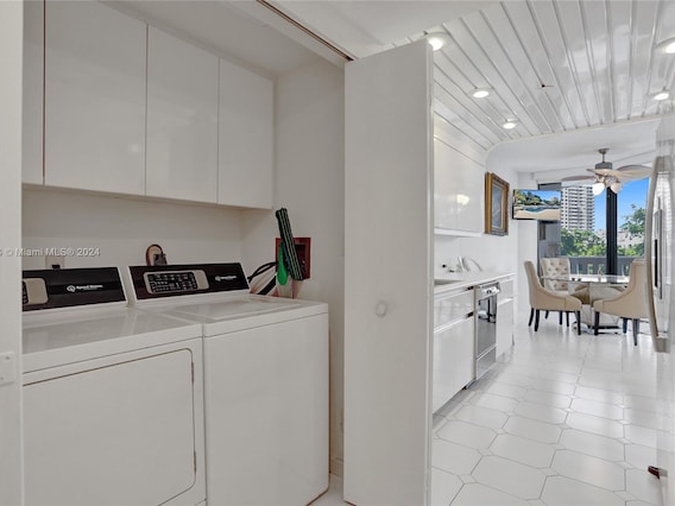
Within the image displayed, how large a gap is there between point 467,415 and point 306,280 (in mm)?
1682

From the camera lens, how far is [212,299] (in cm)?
207

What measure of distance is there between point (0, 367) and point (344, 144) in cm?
167

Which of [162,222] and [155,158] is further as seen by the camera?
[162,222]

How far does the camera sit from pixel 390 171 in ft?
5.71

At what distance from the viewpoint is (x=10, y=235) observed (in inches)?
29.9

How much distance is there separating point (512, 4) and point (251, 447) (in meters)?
2.41

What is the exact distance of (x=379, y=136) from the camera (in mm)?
1765

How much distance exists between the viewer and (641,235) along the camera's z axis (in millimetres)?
6392

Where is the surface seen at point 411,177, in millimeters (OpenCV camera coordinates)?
(324, -331, 1688)

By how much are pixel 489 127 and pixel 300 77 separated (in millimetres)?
2485

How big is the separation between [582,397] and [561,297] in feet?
7.74

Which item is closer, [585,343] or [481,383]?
[481,383]

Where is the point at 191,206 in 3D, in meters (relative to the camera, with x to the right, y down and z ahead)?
(-0.85, -0.27, 2.21)

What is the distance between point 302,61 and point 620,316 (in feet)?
16.8

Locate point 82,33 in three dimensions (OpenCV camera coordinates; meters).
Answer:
(-1.00, -0.86, 1.48)

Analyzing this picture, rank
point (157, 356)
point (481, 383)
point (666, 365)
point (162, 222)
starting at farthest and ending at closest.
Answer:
point (481, 383)
point (162, 222)
point (666, 365)
point (157, 356)

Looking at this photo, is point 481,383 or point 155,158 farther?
point 481,383

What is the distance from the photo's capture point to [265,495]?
1585 millimetres

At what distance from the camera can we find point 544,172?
7.03 meters

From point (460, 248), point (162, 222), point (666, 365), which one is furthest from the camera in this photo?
point (460, 248)

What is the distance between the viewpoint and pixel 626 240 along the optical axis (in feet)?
21.4

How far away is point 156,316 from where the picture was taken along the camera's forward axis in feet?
5.05
